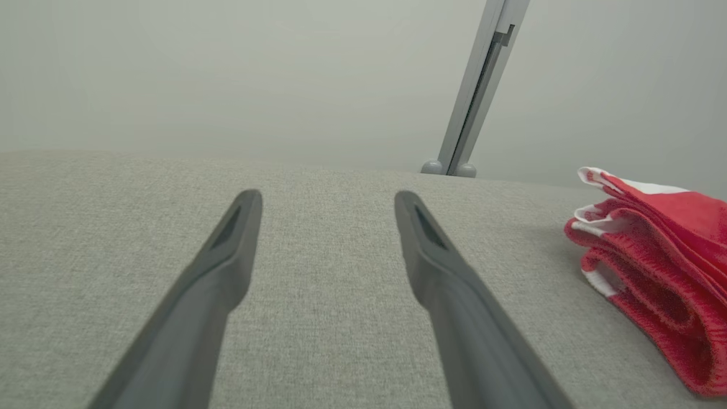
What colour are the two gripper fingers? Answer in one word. Grey
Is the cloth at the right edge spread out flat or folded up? The cloth is folded up into a layered stack.
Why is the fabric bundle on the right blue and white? It's red and white, not blue.
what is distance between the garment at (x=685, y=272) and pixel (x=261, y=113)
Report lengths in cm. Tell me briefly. Roughly 58.9 cm.
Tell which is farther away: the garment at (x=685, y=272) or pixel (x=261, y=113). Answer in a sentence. I think pixel (x=261, y=113).
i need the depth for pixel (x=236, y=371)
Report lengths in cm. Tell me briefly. Maybe 17.7 cm.
